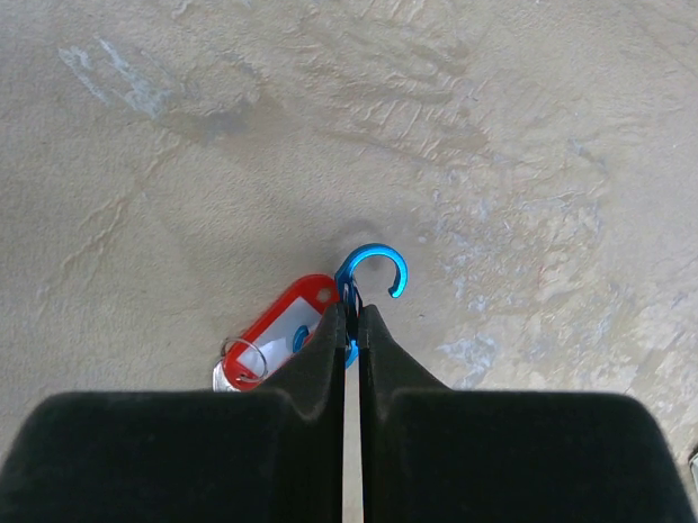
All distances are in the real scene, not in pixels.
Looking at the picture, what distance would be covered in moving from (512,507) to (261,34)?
4.94 inches

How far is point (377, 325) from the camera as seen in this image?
4.74 inches

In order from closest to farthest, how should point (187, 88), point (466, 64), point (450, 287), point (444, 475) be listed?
point (444, 475), point (187, 88), point (466, 64), point (450, 287)

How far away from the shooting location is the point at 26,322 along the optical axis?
4.80 inches

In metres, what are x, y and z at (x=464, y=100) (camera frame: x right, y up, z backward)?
(0.039, 0.055, -0.150)

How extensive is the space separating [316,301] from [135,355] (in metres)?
0.059

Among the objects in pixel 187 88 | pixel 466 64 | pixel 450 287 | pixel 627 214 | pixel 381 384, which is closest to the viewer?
pixel 381 384

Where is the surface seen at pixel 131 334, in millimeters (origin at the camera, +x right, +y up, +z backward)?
(-66, -22, -134)

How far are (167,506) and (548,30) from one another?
0.177 m

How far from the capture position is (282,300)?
0.483 feet

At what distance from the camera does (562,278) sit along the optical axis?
0.195 m

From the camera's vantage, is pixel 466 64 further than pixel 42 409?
Yes

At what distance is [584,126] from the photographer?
0.566 feet

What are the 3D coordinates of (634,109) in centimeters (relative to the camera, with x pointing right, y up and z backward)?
(11.8, 6.3, -17.9)

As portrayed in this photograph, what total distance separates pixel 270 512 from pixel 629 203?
215mm

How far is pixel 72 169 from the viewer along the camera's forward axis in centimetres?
11.5

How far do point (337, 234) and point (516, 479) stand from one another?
12.1cm

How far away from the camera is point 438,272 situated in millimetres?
169

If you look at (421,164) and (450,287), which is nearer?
(421,164)

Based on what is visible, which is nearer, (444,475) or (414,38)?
(444,475)

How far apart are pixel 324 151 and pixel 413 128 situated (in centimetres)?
3.2

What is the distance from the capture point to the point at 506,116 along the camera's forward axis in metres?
0.158

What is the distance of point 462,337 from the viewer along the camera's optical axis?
18.5 centimetres
